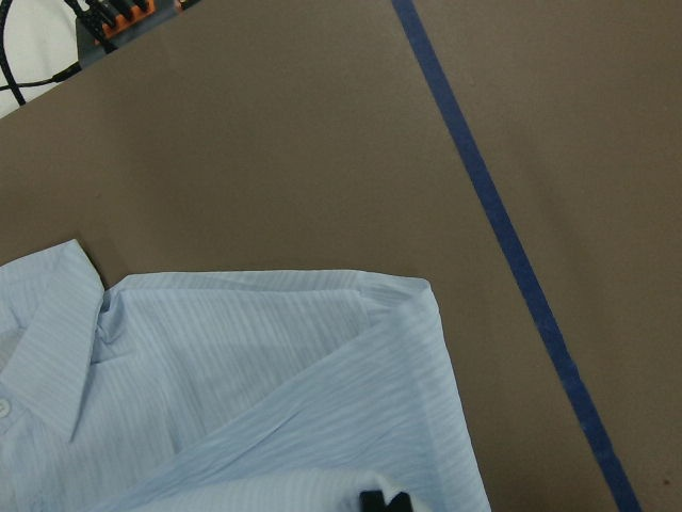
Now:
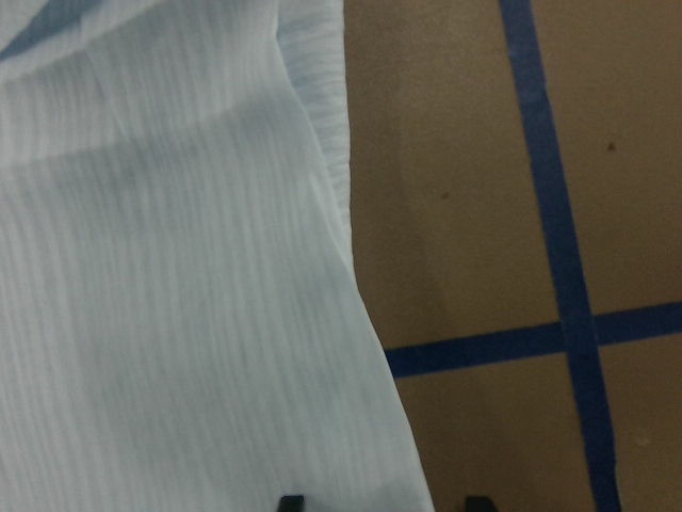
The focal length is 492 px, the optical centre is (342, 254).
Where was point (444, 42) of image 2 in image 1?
[536, 423]
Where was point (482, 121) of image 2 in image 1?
[574, 472]
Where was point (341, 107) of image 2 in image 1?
[483, 490]
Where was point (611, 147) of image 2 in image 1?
[665, 479]
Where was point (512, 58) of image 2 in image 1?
[584, 428]
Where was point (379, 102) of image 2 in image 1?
[502, 469]
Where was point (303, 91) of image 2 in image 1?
[457, 486]
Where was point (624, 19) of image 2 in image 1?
[654, 392]
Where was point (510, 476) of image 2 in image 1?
out of view
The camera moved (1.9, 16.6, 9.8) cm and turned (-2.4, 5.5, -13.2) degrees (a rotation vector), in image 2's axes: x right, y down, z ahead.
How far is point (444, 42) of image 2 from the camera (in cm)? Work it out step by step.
In image 1: (536, 423)
Lens distortion: small
Without the rotation = (536, 423) rotated by (2.4, -5.5, 13.2) degrees = (442, 429)
Disparity in y = 429 - 42 = 387 px
Pixels from centre = 429 - 254 = 175 px
Depth = (focal length * move down - pixels from centre * move ahead) / disparity = (492 * 16.6 - 175 * 9.8) / 387 = (8167.2 - 1715) / 387 = 6452.2 / 387 = 16.7 cm
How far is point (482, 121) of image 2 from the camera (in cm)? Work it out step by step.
In image 1: (574, 472)
Lens distortion: small
Without the rotation = (574, 472) rotated by (2.4, -5.5, 13.2) degrees = (466, 480)
Disparity in y = 480 - 121 = 359 px
Pixels from centre = 480 - 254 = 226 px
Depth = (focal length * move down - pixels from centre * move ahead) / disparity = (492 * 16.6 - 226 * 9.8) / 359 = (8167.2 - 2214.8) / 359 = 5952.4 / 359 = 16.6 cm
